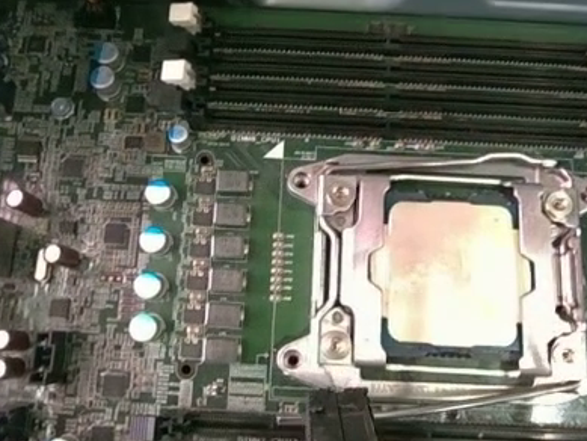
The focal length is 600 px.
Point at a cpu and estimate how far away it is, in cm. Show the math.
Location: (448, 269)
Edge pixels: (370, 274), (524, 274)
Span in pixels = 524 - 370 = 154 px
Actual span ~ 4.7 cm
Depth = focal length * actual span / span in pixels = 600 * 4.7 / 154 = 18.3 cm
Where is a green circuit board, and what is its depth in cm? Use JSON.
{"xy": [89, 192], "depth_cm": 19.4}
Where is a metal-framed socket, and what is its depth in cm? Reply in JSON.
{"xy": [341, 266], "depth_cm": 18.4}
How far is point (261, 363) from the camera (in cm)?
18.1
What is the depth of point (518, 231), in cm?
18.6
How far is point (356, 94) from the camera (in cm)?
19.9
